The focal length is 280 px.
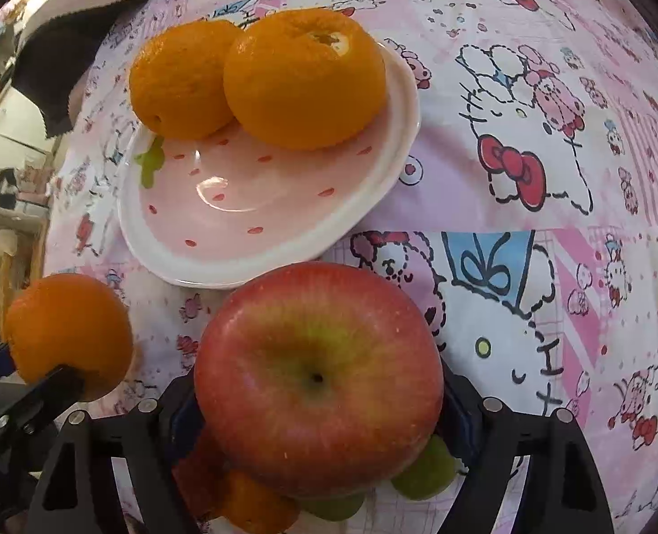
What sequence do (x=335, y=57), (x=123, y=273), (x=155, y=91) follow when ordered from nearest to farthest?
(x=335, y=57)
(x=155, y=91)
(x=123, y=273)

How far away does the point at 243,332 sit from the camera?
0.240ft

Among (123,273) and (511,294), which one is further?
(123,273)

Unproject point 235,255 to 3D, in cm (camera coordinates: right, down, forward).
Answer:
(-4.5, -0.5, 12.9)

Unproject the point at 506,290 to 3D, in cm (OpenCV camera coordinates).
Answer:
(8.3, 1.1, 11.1)

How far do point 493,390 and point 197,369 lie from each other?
12.2cm

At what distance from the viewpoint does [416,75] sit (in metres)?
0.14

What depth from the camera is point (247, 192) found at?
153 mm

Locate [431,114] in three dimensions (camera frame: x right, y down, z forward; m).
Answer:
(0.058, -0.085, 0.131)

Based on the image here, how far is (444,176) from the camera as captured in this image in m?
0.13

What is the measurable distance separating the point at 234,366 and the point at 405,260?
8.6 cm

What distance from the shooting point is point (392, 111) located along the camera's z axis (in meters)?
0.12

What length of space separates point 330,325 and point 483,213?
9.8cm

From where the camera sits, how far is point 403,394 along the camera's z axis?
6.7cm

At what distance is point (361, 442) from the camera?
6.1 centimetres

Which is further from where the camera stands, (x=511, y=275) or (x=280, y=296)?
(x=511, y=275)

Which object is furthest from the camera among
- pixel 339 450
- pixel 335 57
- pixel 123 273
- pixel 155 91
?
pixel 123 273

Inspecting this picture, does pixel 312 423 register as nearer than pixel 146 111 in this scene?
Yes

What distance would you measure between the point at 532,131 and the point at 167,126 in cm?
21.8

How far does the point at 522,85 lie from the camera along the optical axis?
119mm

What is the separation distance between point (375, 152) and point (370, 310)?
85 mm

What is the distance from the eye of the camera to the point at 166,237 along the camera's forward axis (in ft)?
0.47

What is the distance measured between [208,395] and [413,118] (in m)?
0.14
